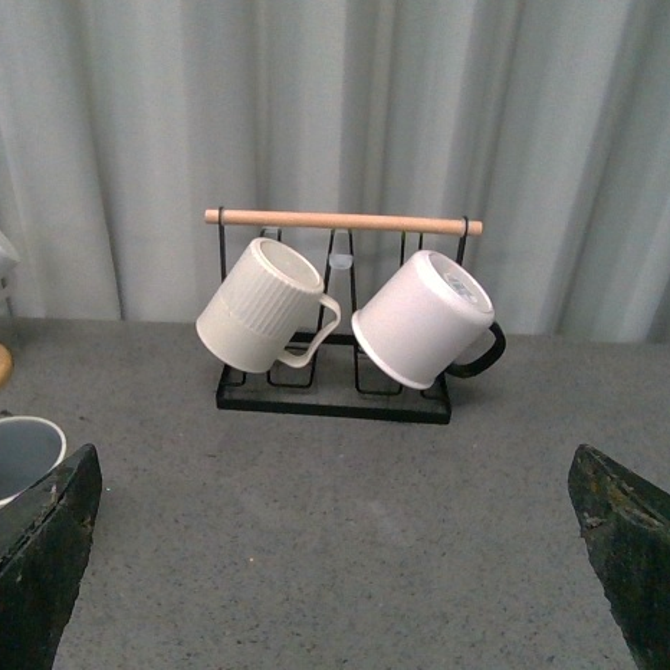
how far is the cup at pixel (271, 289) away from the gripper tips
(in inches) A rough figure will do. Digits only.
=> 15
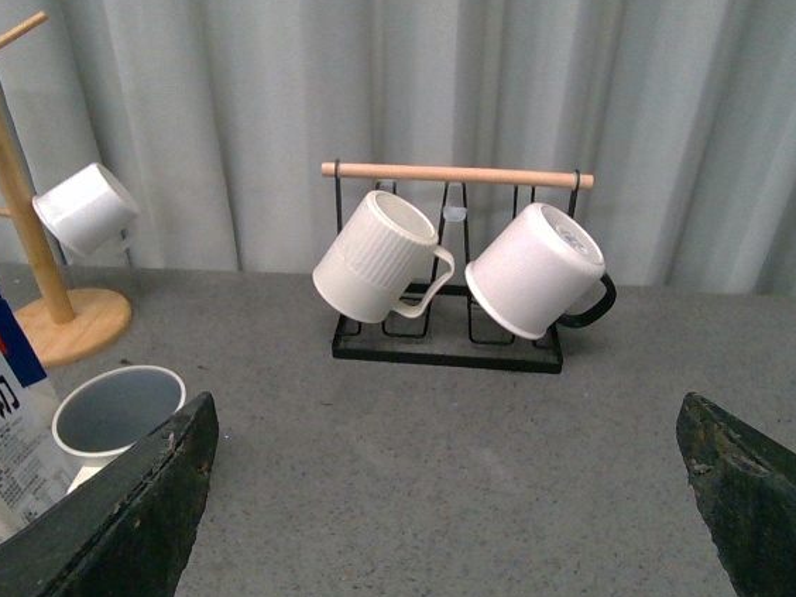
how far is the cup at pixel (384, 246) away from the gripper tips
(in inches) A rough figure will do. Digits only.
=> 15
